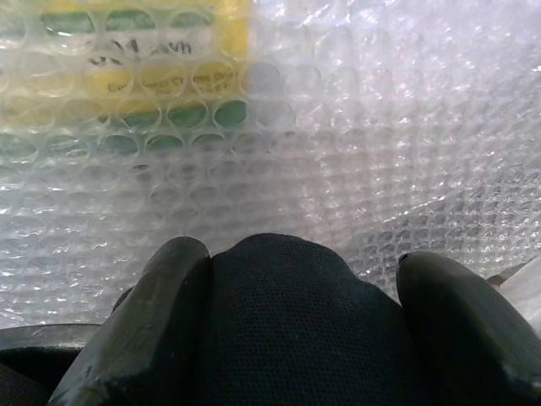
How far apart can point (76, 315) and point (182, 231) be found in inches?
2.09

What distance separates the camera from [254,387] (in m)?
0.06

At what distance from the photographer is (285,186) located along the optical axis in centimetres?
11.4

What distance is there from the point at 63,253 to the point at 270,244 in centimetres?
7.1

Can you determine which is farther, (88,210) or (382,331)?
(88,210)

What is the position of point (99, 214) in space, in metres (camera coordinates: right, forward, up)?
(-0.053, 0.104, -0.004)

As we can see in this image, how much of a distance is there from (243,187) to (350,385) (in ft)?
0.21

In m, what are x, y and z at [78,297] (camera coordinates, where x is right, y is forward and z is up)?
(-0.070, 0.123, -0.034)

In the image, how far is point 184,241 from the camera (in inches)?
3.88

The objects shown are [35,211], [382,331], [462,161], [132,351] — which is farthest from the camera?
[462,161]

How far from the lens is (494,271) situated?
0.20m

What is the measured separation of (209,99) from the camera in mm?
86

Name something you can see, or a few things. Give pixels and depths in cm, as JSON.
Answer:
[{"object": "black garment", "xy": [297, 312], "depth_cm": 7.3}]

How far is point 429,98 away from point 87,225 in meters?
0.12

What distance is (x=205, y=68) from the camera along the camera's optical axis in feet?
0.26

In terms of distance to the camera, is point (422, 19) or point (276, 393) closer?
point (276, 393)

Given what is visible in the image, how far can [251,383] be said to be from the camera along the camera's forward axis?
61mm

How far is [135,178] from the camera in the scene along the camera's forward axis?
3.85 inches
